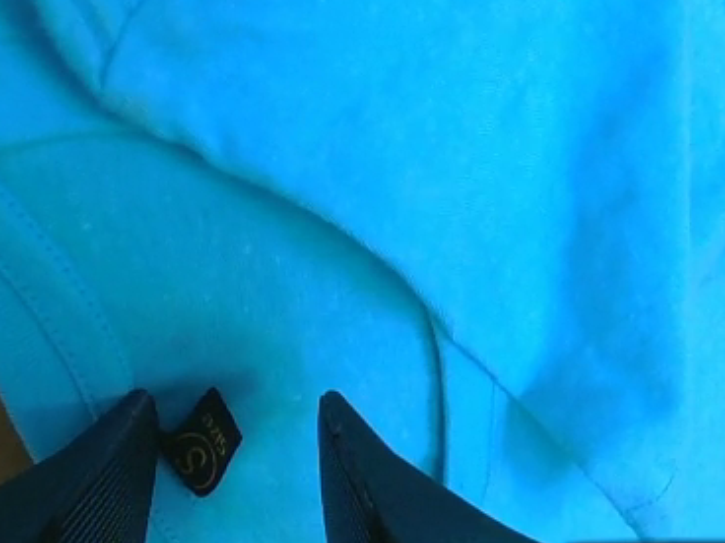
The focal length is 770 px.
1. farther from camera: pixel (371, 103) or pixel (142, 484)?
Pixel (371, 103).
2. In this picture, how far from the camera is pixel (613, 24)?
About 18.8 centimetres.
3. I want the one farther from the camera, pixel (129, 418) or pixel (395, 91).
Pixel (395, 91).
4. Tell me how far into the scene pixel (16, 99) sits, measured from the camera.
About 12.1 centimetres.
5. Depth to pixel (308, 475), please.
About 16.9 centimetres.
